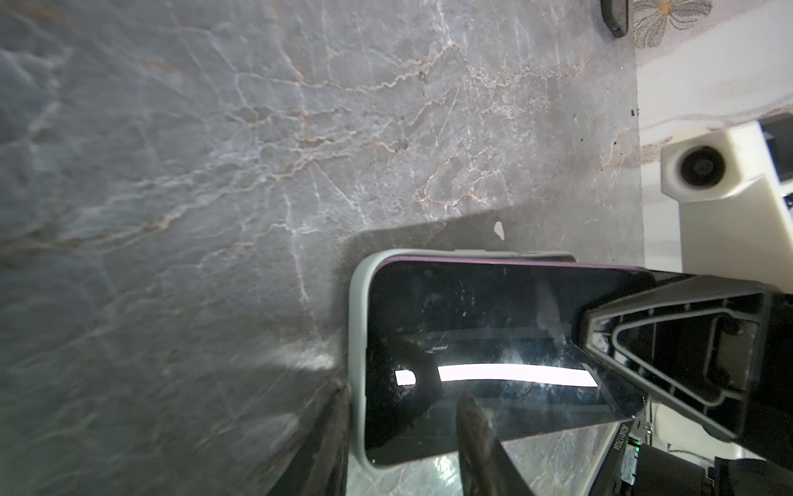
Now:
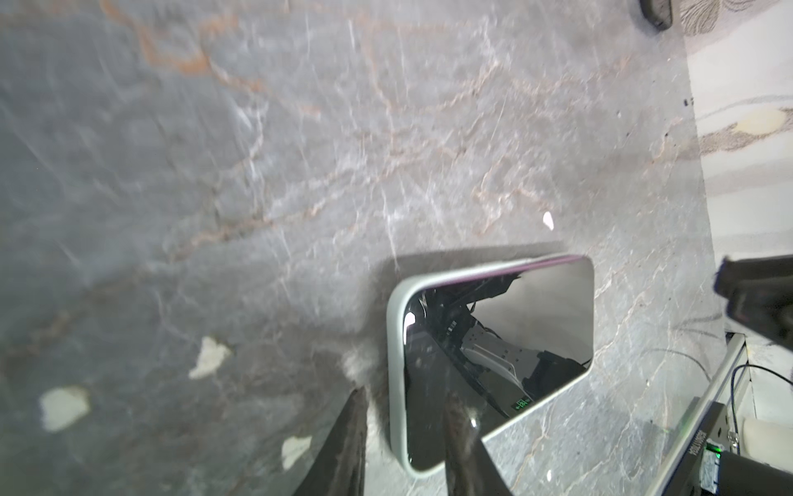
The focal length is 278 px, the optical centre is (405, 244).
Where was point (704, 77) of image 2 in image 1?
[649, 89]
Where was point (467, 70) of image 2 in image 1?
[413, 45]
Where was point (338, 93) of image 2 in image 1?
[215, 49]
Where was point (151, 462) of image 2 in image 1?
out of view
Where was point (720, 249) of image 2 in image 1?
[649, 253]
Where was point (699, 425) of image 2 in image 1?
[623, 421]
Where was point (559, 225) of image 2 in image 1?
[510, 235]
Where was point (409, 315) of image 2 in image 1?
moved
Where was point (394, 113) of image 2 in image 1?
[307, 89]
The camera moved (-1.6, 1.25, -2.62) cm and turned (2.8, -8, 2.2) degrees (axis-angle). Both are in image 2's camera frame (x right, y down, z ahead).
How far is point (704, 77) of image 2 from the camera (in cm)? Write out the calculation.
Same point in image 1: (649, 89)
Lens distortion: small, but non-square pixels can throw off triangulation
Estimated depth ~ 46.1 cm
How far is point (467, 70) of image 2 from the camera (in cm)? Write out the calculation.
Same point in image 1: (413, 45)
Lens distortion: small, but non-square pixels can throw off triangulation
Estimated depth ~ 15.3 cm
